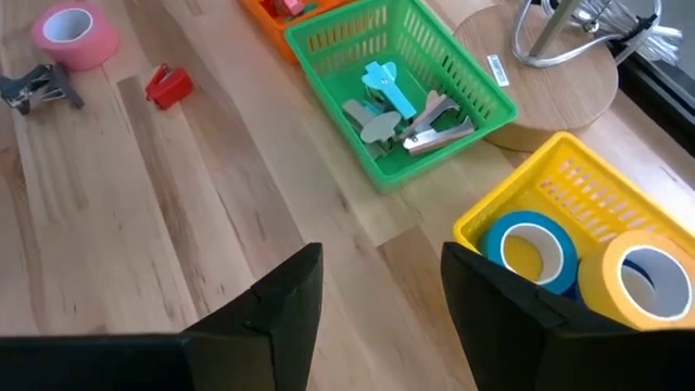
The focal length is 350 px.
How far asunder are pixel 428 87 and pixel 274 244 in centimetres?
19.0

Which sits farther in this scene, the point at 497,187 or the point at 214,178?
the point at 214,178

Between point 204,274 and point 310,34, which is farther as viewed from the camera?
point 310,34

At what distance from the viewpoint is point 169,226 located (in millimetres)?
268

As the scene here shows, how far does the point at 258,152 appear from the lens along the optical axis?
29.3 cm

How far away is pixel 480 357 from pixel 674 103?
0.339 m

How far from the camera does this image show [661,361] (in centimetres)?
3.9

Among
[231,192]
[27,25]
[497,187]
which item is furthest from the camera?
[27,25]

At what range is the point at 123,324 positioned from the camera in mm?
240

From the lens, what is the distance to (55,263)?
0.255 metres

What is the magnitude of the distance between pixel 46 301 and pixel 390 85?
294 mm

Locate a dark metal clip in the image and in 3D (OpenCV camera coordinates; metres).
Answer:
[38,88], at (-0.278, -0.094, 0.304)

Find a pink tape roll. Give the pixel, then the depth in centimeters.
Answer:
(74, 32), 32.7 centimeters

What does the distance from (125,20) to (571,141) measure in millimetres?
419

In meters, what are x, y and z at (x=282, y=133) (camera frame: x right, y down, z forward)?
(-0.062, -0.054, 0.301)

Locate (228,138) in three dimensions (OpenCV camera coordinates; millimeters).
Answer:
(-108, -49, 298)

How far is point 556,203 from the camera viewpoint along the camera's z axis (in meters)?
0.271

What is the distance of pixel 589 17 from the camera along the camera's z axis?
0.968 ft

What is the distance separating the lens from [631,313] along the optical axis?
19.6cm
